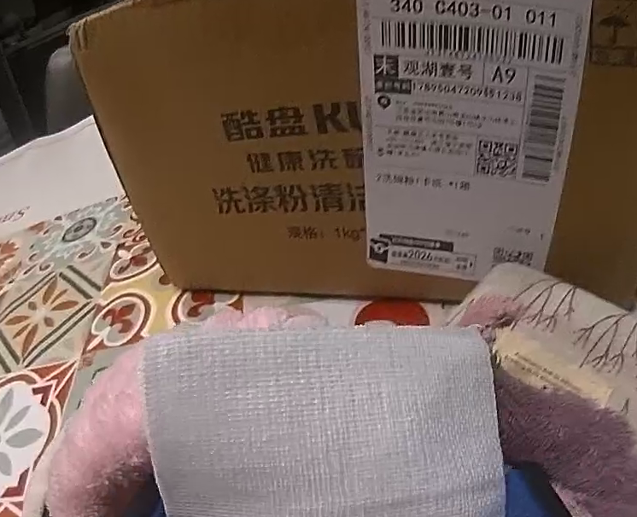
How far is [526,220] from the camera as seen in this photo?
186 mm

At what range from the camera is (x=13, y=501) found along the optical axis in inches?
7.15

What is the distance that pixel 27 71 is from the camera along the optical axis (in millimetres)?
2993

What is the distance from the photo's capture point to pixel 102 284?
11.91 inches

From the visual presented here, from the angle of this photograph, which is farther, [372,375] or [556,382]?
[556,382]

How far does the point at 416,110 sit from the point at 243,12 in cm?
6.8

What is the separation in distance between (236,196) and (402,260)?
74mm

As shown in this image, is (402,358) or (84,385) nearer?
(402,358)

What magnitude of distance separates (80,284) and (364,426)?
0.878 ft

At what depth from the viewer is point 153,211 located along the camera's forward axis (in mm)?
239

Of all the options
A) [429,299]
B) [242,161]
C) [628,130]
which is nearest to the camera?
[628,130]

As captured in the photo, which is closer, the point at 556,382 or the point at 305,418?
the point at 305,418

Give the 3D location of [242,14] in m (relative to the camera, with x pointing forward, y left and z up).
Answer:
(0.167, 0.027, 0.085)

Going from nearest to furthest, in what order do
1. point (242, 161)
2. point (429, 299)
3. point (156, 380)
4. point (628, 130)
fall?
point (156, 380) → point (628, 130) → point (242, 161) → point (429, 299)

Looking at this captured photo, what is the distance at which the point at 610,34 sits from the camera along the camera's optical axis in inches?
5.30

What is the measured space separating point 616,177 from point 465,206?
0.06 meters

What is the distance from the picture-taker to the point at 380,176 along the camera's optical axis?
19.4 centimetres

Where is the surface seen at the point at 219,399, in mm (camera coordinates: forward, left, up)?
(87, 17, -24)

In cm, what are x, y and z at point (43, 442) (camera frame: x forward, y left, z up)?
(20.7, 12.8, -8.0)

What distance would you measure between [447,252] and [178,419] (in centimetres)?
14.6

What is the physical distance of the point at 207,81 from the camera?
0.616 feet

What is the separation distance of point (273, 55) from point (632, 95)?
12.1cm

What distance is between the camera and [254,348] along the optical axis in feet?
0.29
